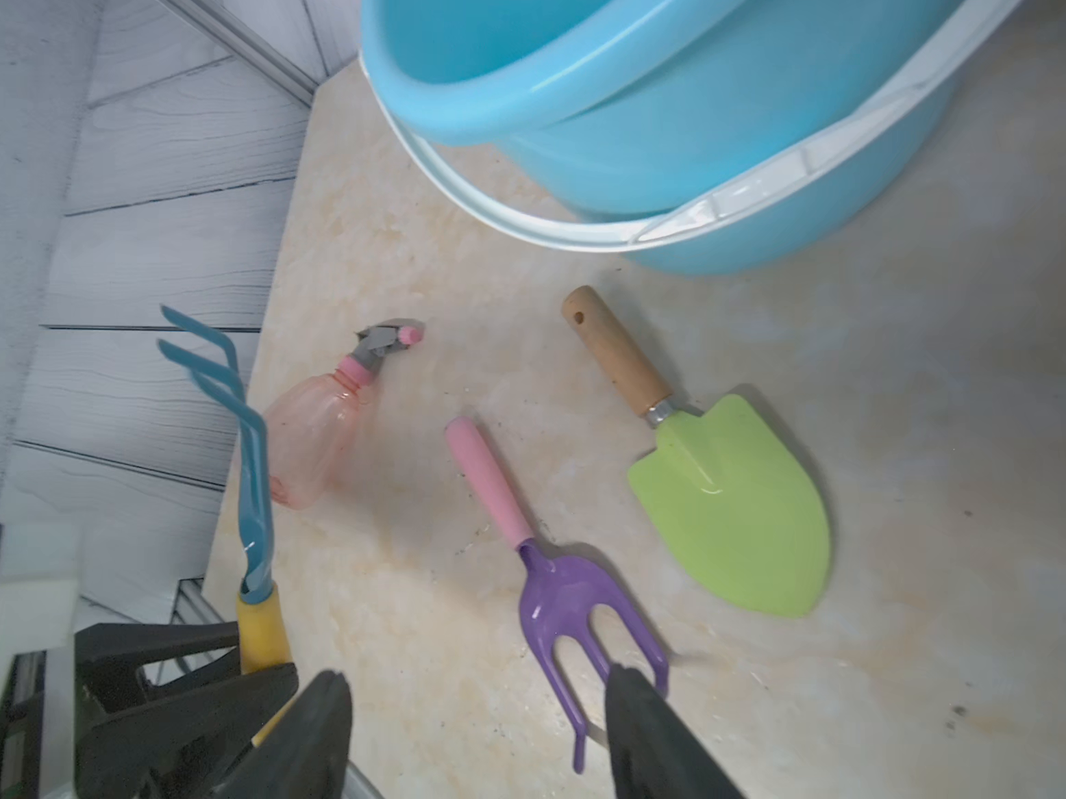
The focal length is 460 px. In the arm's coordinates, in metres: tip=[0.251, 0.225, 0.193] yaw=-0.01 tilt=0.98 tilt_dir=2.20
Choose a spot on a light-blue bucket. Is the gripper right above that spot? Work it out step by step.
Light-blue bucket: at (649, 90)
Where the gripper would land: (725, 605)
Gap right in the image ≈ 0.039 m (as if seen from straight overhead; perspective puts the point's pixel left of the landing spot)
Gap up in the image ≈ 0.130 m
Image right, in the arm's axes = (cos(yaw), sin(yaw)) = (cos(-0.01), sin(-0.01)) = (1.000, -0.010)
Image up, in the arm's axes = (-sin(yaw), cos(yaw)) = (0.010, 1.000)
Move = gap right · image right + gap up · image up = 0.039 · (1.000, -0.010) + 0.130 · (0.010, 1.000) = (0.040, 0.130) m
Target = tip + move = (0.251, 0.225) + (0.040, 0.130) = (0.291, 0.355) m
Distance to move = √(0.040² + 0.130²) = 0.136 m
Lined up (within 0.02 m)? 0.136 ≥ 0.02, so no
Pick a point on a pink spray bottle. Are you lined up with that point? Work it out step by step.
Pink spray bottle: at (312, 420)
Where the gripper would land: (725, 605)
Gap right in the image ≈ -0.302 m
Gap up in the image ≈ 0.124 m
Image right, in the arm's axes = (cos(yaw), sin(yaw)) = (cos(-0.01), sin(-0.01)) = (1.000, -0.010)
Image up, in the arm's axes = (-sin(yaw), cos(yaw)) = (0.010, 1.000)
Move = gap right · image right + gap up · image up = -0.302 · (1.000, -0.010) + 0.124 · (0.010, 1.000) = (-0.301, 0.127) m
Target = tip + move = (0.251, 0.225) + (-0.301, 0.127) = (-0.050, 0.352) m
Distance to move = √((-0.301)² + 0.127²) = 0.327 m
Lined up (within 0.02 m)? 0.327 ≥ 0.02, so no
